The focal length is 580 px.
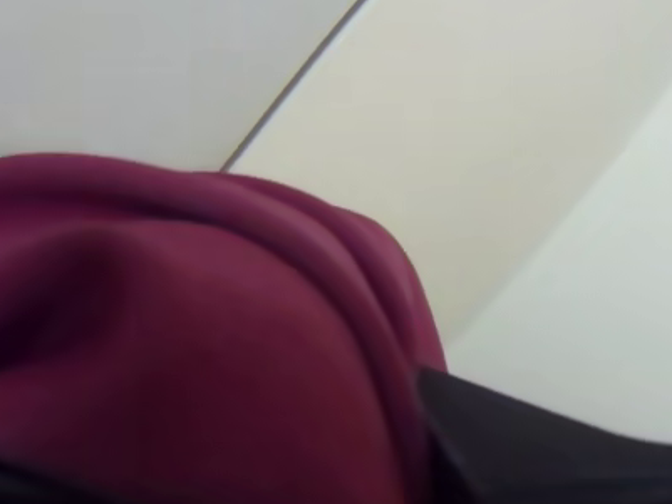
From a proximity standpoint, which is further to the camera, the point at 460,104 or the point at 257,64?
the point at 460,104

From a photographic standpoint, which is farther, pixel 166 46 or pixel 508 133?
pixel 508 133

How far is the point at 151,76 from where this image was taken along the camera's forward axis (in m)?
0.47

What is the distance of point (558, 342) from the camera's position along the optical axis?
1.28 metres

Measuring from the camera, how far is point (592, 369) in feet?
4.02

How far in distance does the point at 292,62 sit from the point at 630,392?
106.5 centimetres

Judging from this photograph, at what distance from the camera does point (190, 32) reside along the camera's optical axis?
0.47m

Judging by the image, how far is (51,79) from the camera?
1.354 feet

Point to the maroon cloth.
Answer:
[116,324]

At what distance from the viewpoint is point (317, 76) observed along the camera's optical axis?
58.5 cm

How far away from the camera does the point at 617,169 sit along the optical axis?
4.143 feet

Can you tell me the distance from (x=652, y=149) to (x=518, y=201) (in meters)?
0.44

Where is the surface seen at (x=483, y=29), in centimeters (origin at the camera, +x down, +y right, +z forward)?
(-28.7, 19.0, 68.8)

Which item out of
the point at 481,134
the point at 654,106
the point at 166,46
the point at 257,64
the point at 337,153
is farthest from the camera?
the point at 654,106

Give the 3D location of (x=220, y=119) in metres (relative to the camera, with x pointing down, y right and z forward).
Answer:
(-0.130, -0.115, 0.551)

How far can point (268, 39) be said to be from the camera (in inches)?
20.51

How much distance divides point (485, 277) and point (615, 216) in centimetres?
36.1

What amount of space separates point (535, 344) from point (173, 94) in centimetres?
109.4
